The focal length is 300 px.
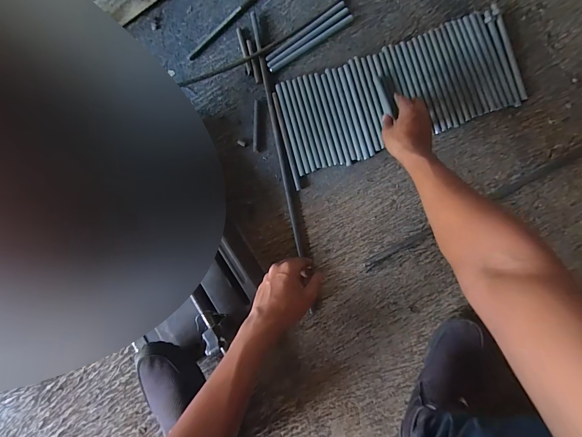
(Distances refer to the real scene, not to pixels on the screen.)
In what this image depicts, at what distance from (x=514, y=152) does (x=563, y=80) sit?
17.0 centimetres

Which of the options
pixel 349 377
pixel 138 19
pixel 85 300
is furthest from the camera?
pixel 138 19

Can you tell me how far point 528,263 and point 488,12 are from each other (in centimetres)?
57.8

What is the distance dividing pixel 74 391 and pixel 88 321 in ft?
0.461

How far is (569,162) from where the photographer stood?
0.560 metres

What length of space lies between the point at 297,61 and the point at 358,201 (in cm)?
32.6

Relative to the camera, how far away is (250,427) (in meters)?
0.575

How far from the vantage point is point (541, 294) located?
0.236 metres

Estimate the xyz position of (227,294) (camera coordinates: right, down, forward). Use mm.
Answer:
(-115, 137, 543)

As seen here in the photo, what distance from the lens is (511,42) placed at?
58.3 cm

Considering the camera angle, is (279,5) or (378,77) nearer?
(378,77)

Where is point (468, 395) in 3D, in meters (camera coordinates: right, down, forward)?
(0.283, 0.282, 0.477)

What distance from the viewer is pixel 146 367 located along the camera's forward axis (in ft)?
1.598

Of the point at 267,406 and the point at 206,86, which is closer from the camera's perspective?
the point at 267,406

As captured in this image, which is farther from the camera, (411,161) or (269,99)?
(269,99)

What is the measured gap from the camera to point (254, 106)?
0.635 metres

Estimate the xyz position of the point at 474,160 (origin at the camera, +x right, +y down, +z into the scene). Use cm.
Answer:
(35.5, -11.3, 57.9)

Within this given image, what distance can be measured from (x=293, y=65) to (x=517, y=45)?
43.7cm

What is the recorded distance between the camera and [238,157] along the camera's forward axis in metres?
0.626

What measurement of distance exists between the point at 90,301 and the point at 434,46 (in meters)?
0.887

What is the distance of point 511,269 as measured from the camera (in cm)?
27.8

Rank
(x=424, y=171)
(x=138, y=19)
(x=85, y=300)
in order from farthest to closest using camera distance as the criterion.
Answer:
(x=138, y=19), (x=85, y=300), (x=424, y=171)

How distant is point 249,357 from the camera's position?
12.96 inches
